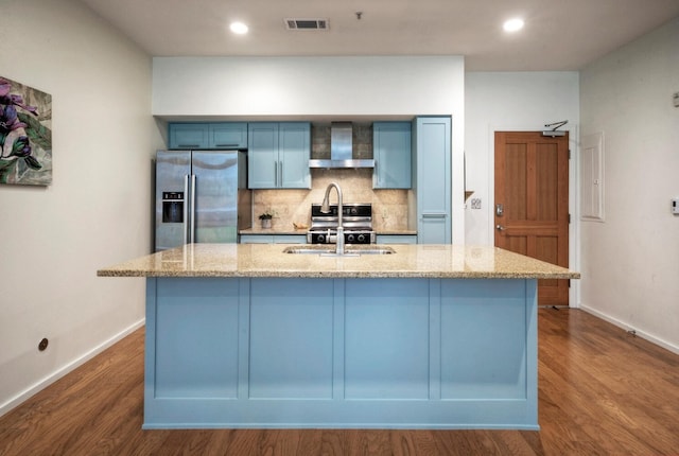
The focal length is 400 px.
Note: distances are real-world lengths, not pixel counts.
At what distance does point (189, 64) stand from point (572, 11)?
11.5ft

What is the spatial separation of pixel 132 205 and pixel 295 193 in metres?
1.79

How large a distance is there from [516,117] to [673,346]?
2.70 meters

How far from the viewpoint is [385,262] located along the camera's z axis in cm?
191

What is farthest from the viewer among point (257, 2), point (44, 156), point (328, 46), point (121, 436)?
point (328, 46)

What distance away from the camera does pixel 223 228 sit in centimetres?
403

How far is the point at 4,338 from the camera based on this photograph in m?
2.28

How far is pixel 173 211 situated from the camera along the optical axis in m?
4.02

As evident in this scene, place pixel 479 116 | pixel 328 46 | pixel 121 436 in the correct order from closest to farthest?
pixel 121 436
pixel 328 46
pixel 479 116

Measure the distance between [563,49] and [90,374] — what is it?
4974 mm

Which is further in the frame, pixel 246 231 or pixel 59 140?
pixel 246 231

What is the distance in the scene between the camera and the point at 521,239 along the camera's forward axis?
4.60m

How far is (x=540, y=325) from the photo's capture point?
3.92m

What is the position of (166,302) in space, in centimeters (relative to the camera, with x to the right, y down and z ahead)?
(-88, 38, 201)

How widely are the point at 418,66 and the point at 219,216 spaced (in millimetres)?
2541

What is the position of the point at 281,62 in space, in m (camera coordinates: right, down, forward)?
(-0.59, -1.70, 4.05)

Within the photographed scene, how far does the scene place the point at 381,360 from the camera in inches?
79.5

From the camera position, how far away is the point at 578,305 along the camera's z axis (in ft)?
15.2

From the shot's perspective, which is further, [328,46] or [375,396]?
[328,46]

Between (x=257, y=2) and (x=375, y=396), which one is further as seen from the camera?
(x=257, y=2)

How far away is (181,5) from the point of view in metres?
3.05

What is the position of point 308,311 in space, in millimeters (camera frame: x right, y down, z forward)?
(-160, 424, 2018)

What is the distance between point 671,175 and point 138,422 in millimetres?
4266
